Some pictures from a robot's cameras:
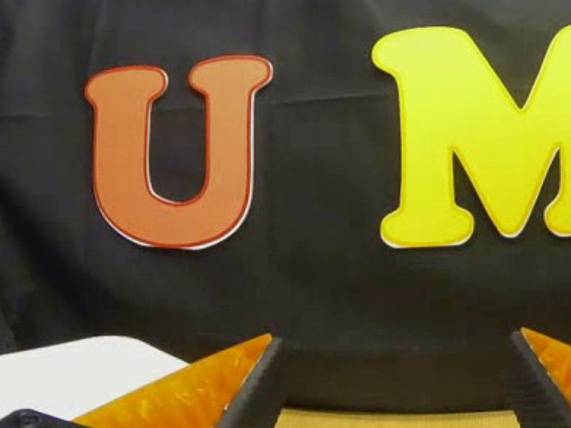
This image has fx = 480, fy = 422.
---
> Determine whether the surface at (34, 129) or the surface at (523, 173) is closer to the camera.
The surface at (523, 173), I think.
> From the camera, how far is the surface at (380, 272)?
555mm or so.
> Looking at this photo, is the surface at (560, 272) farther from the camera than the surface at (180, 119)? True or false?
false
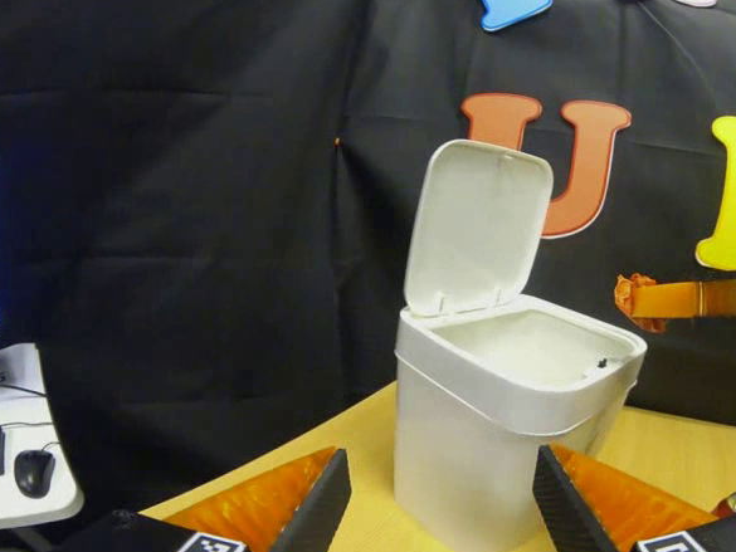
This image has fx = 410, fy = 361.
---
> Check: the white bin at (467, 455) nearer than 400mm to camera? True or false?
true
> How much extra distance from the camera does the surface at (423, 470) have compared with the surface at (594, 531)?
Looks like 282mm.
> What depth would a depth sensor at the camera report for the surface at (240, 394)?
Depth: 815mm.
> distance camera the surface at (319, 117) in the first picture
I'd say 561mm.
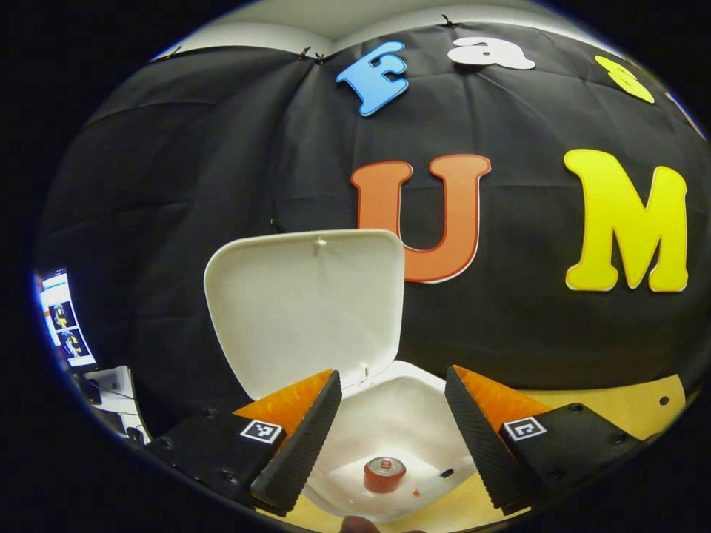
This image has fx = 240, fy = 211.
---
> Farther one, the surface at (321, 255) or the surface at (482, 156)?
the surface at (482, 156)
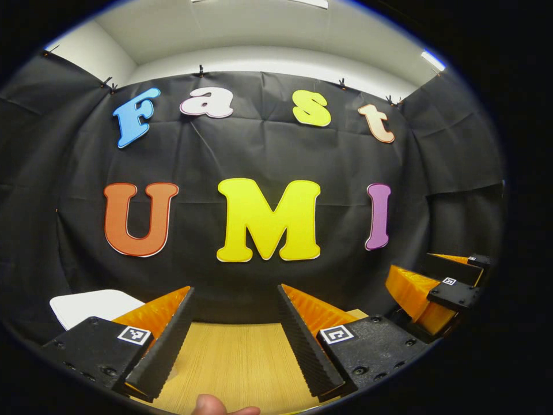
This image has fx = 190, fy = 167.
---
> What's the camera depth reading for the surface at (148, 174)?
521mm or so.
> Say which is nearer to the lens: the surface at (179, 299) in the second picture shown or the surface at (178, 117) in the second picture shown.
The surface at (178, 117) in the second picture shown is in front.
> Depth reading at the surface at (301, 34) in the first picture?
The surface at (301, 34) in the first picture sits about 566mm away.
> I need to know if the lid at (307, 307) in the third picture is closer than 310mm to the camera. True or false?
true
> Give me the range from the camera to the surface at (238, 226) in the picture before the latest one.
About 580mm from the camera.
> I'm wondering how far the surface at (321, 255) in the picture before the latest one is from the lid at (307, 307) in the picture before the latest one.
Roughly 48mm in a straight line.
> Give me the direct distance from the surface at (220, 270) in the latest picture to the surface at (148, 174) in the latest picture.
Roughly 449mm in a straight line.
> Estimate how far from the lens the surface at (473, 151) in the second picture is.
It's roughly 331mm from the lens.
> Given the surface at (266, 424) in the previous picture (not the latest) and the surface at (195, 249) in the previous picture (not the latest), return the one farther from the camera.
I'd go with the surface at (195, 249) in the previous picture (not the latest).
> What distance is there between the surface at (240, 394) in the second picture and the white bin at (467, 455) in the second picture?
It comes to 648mm.
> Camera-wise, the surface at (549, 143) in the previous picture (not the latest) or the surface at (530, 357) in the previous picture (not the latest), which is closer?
The nearer one is the surface at (549, 143) in the previous picture (not the latest).
